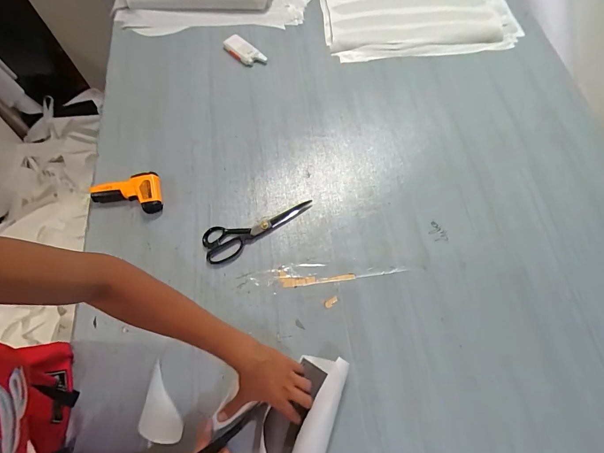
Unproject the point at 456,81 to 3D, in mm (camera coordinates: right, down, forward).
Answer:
(449, -421, 995)

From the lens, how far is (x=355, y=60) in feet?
3.171

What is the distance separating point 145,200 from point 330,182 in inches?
15.91

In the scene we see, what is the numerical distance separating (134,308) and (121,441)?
327 millimetres

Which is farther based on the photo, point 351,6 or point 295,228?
point 351,6

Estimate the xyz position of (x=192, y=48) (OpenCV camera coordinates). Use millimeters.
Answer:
(-315, -509, 982)

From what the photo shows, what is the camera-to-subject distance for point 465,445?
0.589m

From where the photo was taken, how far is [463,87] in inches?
39.57

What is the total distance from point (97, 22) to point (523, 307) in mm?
1489

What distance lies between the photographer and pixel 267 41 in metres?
0.996

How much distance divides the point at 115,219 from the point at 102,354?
0.276m

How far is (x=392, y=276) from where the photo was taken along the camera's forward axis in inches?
27.45

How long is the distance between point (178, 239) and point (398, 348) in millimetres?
487

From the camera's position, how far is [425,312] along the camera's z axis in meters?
0.670

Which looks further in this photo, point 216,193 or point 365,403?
point 216,193

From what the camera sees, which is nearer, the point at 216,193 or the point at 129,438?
the point at 129,438

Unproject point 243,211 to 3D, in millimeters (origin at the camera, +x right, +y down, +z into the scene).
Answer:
(-126, -32, 739)

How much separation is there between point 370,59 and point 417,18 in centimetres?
20.2

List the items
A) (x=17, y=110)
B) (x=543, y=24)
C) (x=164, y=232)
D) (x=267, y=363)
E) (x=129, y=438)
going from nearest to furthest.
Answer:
(x=267, y=363) → (x=129, y=438) → (x=164, y=232) → (x=543, y=24) → (x=17, y=110)

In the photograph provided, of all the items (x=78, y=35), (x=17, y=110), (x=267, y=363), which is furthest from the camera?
(x=17, y=110)

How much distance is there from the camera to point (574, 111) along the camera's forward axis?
1061mm

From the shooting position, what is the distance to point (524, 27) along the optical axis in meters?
1.010

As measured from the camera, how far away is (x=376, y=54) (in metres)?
0.965
